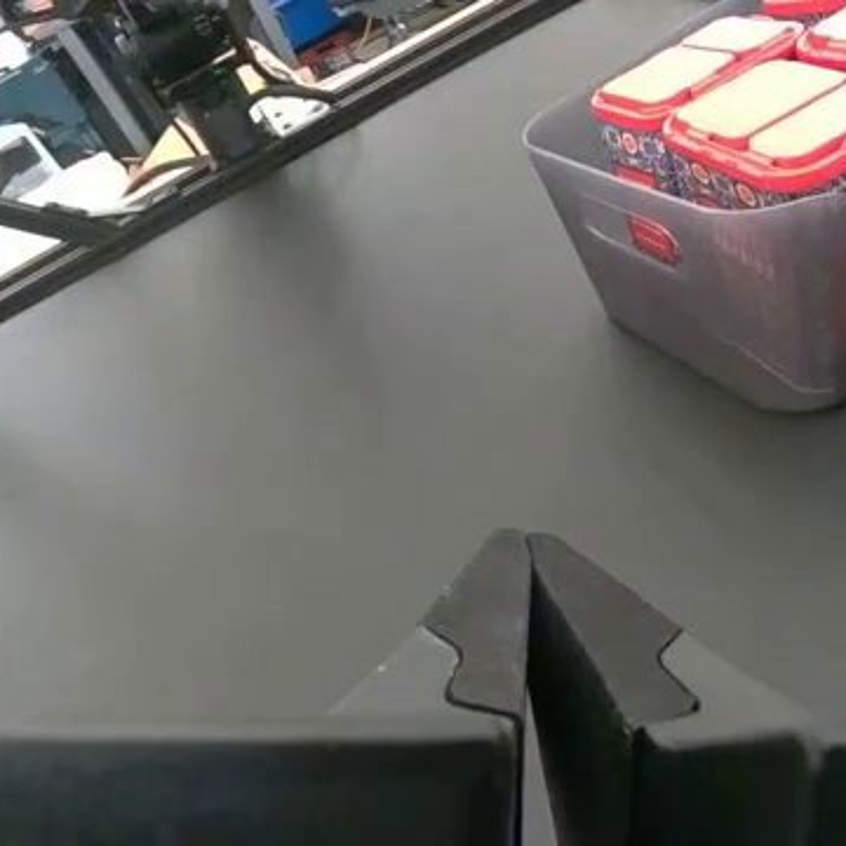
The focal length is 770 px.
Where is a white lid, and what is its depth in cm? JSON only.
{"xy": [779, 83], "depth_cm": 22.7}
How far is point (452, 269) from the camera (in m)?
0.408
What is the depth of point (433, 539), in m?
0.272
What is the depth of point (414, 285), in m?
0.411
